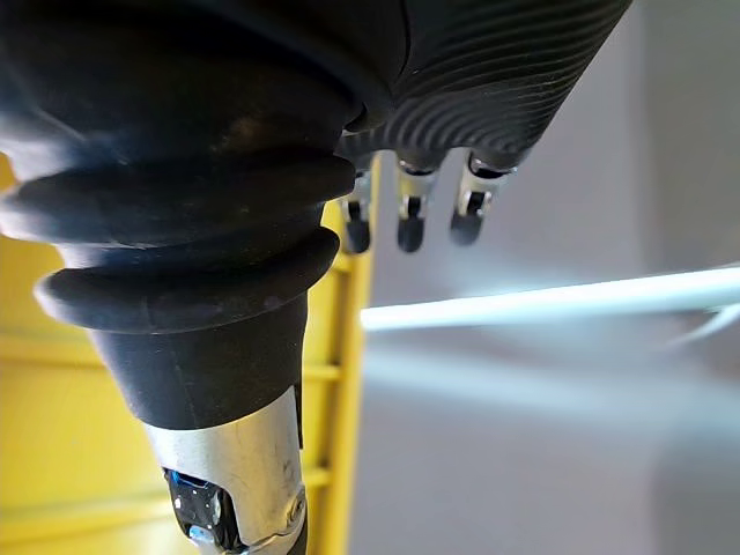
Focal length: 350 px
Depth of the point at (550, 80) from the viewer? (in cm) 7.3cm
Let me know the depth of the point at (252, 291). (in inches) 2.4in
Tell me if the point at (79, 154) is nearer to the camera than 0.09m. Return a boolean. true
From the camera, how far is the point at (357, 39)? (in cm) 5.0cm
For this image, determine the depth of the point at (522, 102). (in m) 0.080m
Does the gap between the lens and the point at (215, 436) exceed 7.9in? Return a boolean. false
